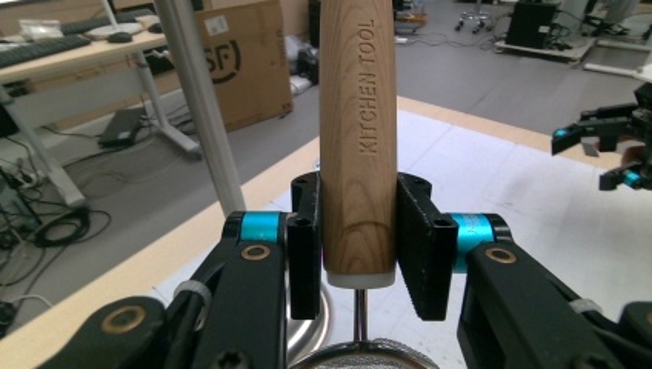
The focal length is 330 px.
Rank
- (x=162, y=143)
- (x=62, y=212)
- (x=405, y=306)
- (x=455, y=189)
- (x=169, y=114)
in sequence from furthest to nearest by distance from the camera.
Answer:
(x=169, y=114), (x=162, y=143), (x=62, y=212), (x=455, y=189), (x=405, y=306)

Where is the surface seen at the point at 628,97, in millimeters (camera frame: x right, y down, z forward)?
(2046, -590, 2246)

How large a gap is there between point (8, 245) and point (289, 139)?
51.81 inches

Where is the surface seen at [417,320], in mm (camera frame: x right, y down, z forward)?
(99, 148, 363)

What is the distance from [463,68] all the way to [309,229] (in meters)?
3.062

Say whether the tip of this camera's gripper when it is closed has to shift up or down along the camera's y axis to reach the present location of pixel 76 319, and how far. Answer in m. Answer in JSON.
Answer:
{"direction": "down", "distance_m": 0.144}

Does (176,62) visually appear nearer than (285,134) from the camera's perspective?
Yes

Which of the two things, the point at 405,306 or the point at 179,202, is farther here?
the point at 179,202

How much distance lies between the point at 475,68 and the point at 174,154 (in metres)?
2.392

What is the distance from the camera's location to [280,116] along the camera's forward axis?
215.7cm

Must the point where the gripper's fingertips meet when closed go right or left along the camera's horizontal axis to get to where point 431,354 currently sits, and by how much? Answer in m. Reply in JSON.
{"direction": "right", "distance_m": 0.096}

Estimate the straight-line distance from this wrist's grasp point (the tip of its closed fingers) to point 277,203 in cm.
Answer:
41.5

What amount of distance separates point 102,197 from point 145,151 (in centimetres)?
39.7

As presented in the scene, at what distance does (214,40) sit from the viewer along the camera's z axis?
1721 mm

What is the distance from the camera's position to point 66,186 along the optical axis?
149.6 cm

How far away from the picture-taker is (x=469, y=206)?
19.71 inches

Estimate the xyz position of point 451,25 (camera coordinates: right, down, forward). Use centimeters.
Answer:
(143.9, -183.4, 382.1)

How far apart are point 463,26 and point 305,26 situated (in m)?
1.856

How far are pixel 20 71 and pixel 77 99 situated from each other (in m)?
0.501

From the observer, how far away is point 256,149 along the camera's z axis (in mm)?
1848

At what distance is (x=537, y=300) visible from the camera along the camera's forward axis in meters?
0.056

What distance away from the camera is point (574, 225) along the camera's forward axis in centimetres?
46.5

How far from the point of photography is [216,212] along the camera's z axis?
0.506m

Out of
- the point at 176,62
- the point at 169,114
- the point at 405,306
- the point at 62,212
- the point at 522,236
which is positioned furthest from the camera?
the point at 169,114

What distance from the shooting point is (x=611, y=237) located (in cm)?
44.6

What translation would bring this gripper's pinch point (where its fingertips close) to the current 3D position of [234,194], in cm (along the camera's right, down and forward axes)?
(-8.0, 0.0, 14.1)
